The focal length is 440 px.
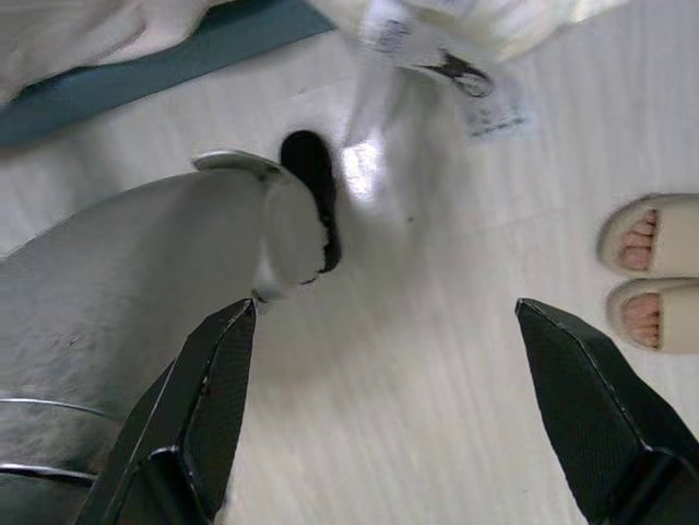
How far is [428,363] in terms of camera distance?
0.669 meters

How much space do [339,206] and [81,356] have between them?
520mm

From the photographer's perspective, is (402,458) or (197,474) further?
(402,458)

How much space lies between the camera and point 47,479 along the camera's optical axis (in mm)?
94

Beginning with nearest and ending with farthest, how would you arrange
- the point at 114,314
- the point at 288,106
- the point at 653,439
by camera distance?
the point at 653,439 → the point at 114,314 → the point at 288,106

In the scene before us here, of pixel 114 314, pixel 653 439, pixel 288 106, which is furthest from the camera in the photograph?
pixel 288 106

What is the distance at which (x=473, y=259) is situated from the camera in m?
0.622

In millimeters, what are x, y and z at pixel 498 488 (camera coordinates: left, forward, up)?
(-244, 712, -374)

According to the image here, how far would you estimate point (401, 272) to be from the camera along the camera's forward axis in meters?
0.631

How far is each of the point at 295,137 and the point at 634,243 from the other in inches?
17.78

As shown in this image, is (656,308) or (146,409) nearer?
(146,409)

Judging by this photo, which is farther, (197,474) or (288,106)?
(288,106)

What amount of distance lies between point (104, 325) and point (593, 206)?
0.625m

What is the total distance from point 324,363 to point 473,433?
10.50 inches

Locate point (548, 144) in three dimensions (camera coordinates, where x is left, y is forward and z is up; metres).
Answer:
(-0.262, 0.575, 0.146)

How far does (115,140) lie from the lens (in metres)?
0.582

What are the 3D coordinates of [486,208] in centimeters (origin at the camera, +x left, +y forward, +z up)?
(-18.9, 60.3, 6.6)

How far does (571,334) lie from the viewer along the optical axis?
3.51 inches

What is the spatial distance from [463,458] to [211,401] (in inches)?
28.77

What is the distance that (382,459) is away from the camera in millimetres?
723

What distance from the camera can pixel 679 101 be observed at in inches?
21.76

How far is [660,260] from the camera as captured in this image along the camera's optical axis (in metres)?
0.545

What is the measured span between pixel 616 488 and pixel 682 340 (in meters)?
0.628
